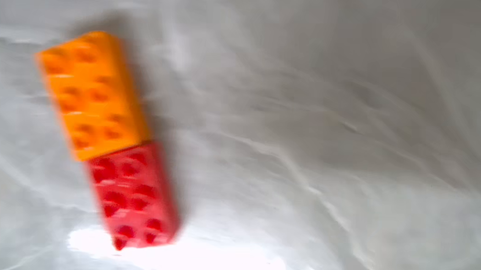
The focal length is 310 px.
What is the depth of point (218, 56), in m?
0.149
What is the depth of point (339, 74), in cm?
14.6
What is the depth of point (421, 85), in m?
0.144
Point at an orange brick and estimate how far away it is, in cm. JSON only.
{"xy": [90, 86], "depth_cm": 13.8}
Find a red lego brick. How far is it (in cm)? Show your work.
Location: (133, 191)
Edges: (121, 150), (148, 245)
Size in the image = √((148 − 121)² + (245 − 150)²) = 99 px
Real size ≈ 4.5 cm
Distance from the camera = focal length × real size ÷ size in the image = 310 × 4.5 ÷ 99 = 14.1 cm
